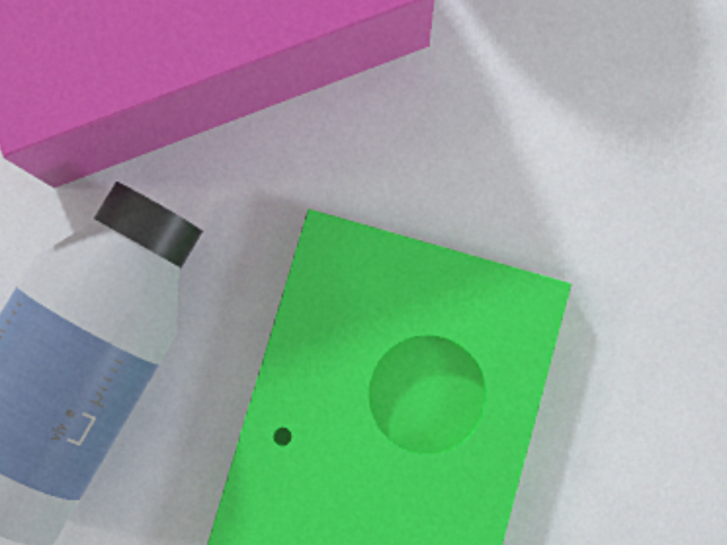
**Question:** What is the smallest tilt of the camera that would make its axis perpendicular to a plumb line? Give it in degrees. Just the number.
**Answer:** 84

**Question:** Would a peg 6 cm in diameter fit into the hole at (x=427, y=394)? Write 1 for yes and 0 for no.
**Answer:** 0

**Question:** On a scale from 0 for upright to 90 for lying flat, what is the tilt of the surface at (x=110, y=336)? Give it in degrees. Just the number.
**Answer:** 59

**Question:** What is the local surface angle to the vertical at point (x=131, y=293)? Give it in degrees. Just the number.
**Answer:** 50

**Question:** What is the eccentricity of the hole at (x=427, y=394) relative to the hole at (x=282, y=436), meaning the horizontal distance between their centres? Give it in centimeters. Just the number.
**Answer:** 5

